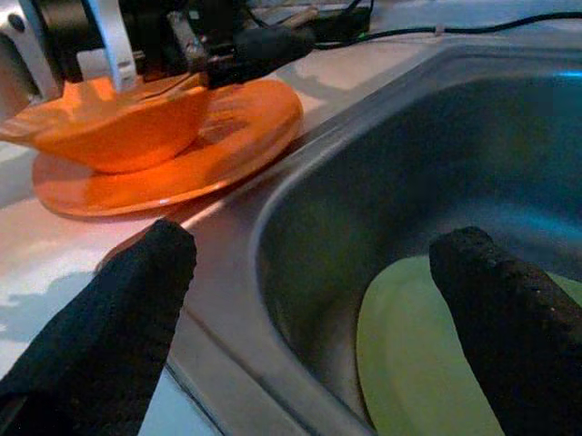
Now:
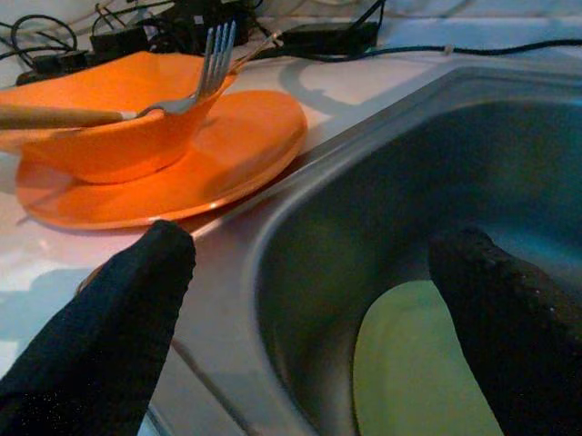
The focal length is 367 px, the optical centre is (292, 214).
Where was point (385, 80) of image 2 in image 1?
[378, 63]
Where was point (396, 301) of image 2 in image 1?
[396, 276]
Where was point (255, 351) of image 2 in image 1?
[259, 313]
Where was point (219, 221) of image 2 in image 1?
[222, 201]
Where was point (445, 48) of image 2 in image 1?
[436, 29]
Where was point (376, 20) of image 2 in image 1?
[368, 5]
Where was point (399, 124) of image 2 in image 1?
[392, 105]
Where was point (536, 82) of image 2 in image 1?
[525, 57]
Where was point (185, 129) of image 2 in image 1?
[186, 119]
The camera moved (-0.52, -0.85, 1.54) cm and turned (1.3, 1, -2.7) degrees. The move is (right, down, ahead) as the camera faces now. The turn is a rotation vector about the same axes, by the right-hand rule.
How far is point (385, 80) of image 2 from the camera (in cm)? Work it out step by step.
Same point in image 1: (378, 63)
Lens distortion: small
Corrected for the turn = (378, 63) rotated by (-1.3, -1, 2.7) degrees = (377, 77)
Disparity in x = 377 - 385 = -8 px, too small to triangulate
Estimated depth ≈ 41.5 cm
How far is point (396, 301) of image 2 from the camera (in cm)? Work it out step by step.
Same point in image 1: (396, 276)
Lens distortion: small
Corrected for the turn = (396, 276) rotated by (-1.3, -1, 2.7) degrees = (386, 289)
Disparity in y = 289 - 301 = -12 px
Pixels from centre = 289 - 214 = 75 px
Depth = (focal length * move down - pixels from centre * move ahead) / disparity = (367 * (-0.85) - 75 * 1.54) / (-12) = (-311.95 - 115.5) / (-12) = -427.45 / (-12) = 35.6 cm
